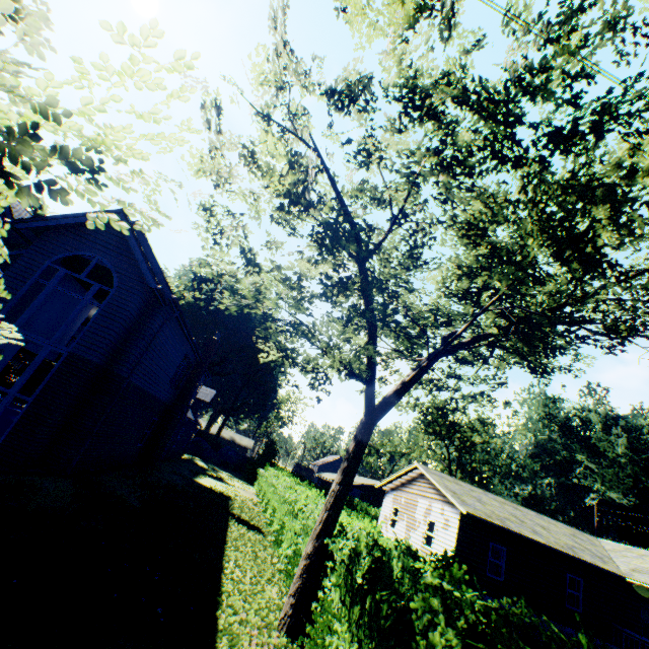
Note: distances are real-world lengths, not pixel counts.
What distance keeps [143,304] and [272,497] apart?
1329 centimetres

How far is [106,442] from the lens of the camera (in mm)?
13273

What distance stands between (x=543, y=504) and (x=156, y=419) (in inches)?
3016

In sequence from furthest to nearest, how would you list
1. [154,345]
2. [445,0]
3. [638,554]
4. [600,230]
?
[638,554]
[154,345]
[600,230]
[445,0]

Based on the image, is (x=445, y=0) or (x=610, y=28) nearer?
(x=445, y=0)

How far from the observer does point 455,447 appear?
48531mm

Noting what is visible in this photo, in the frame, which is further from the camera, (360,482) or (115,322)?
(360,482)

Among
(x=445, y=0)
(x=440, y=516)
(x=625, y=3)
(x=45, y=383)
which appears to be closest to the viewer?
(x=445, y=0)

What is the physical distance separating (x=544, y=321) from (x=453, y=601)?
735 centimetres

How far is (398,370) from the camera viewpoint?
14000mm

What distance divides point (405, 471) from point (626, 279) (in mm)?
20874

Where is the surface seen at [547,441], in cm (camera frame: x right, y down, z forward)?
(4634, 2439, 6756)

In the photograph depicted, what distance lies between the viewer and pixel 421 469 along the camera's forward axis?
74.6 ft

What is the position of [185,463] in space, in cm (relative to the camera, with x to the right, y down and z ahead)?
(-1188, 1188, 2764)

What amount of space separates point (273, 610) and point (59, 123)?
33.3 ft

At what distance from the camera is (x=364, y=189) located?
810 centimetres

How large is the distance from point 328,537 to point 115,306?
1017 cm

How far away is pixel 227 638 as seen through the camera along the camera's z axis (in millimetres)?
6227

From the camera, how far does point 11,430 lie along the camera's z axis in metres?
9.60

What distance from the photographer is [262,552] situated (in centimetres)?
1184

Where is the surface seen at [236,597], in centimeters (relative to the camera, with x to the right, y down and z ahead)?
(-211, 658, 781)

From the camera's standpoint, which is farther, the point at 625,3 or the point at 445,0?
the point at 625,3

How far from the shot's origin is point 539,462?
66.3 metres
